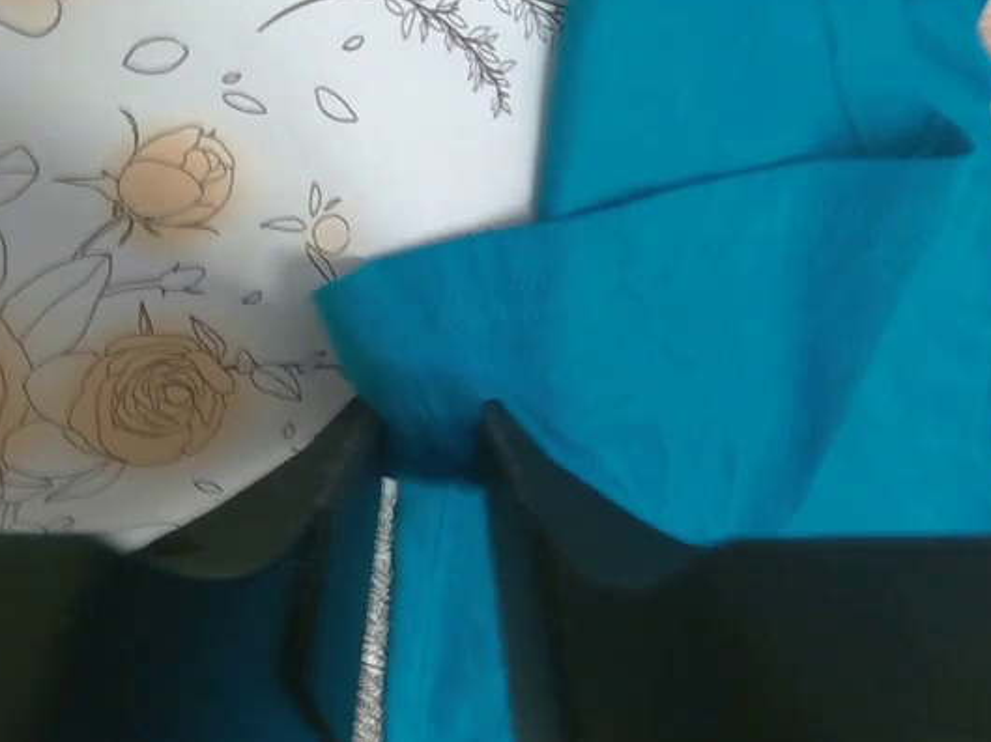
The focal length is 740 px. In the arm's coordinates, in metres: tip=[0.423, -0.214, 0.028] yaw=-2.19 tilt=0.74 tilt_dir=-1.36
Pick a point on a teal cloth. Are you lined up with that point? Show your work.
Teal cloth: pixel (750, 324)
Going straight down, the gripper lands at: (423, 412)
Offset right in the image ≈ 0.099 m
Offset up in the image ≈ 0.002 m
Image right, in the arm's axes = (cos(yaw), sin(yaw)) = (cos(-2.19), sin(-2.19)) = (-0.580, -0.814)
Image up, in the arm's axes = (-sin(yaw), cos(yaw)) = (0.814, -0.580)
Move = offset right * image right + offset up * image up = 0.099 * (-0.580, -0.814) + 0.002 * (0.814, -0.580) = (-0.056, -0.082) m
Goal = tip + move = (0.423, -0.214) + (-0.056, -0.082) = (0.367, -0.296) m
Length of the move = sqrt((-0.056)^2 + (-0.082)^2) = 0.099 m
Lined up (within 0.02 m)? 0.099 >= 0.02, so no
